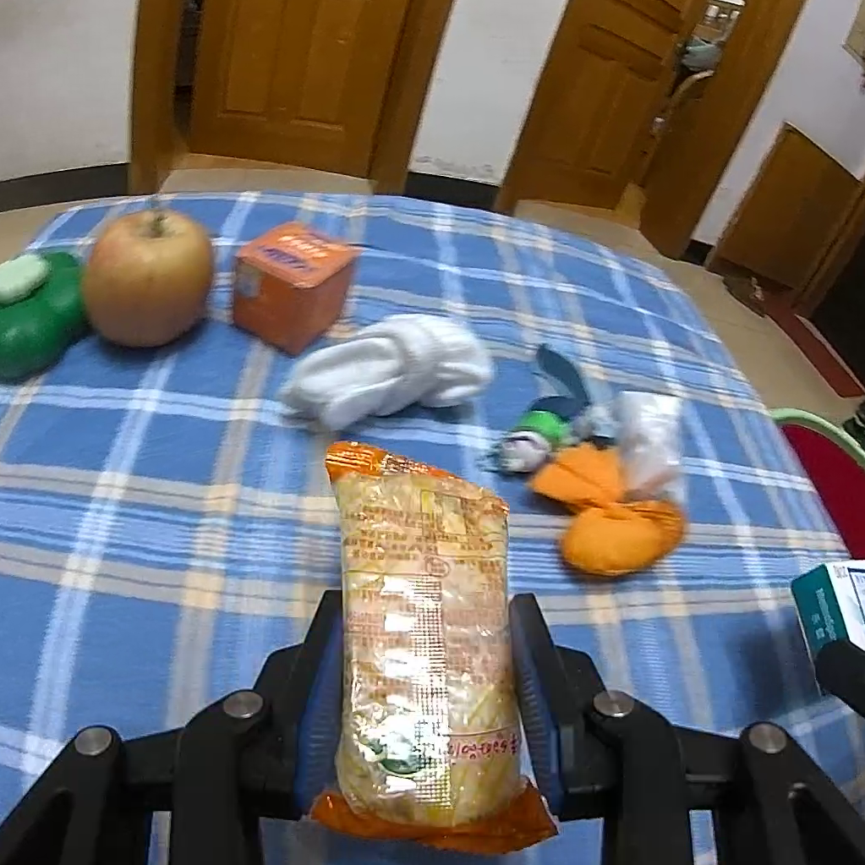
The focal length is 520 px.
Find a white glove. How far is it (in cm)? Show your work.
Position in the image: (397, 362)
Opposite edges: (374, 325), (393, 412)
Apparent span = √((393 - 374)² + (412 - 325)²) = 89 px
True span ≈ 3.8 cm
Depth = focal length × true span / apparent span = 520 × 3.8 / 89 = 22.2 cm
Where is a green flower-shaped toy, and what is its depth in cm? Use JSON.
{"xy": [21, 316], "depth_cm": 18.3}
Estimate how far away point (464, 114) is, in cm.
147.0
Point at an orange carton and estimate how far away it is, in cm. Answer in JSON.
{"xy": [294, 278], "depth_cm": 21.3}
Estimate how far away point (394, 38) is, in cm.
133.8
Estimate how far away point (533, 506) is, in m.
0.220
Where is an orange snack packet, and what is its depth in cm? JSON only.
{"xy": [430, 732], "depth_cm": 9.3}
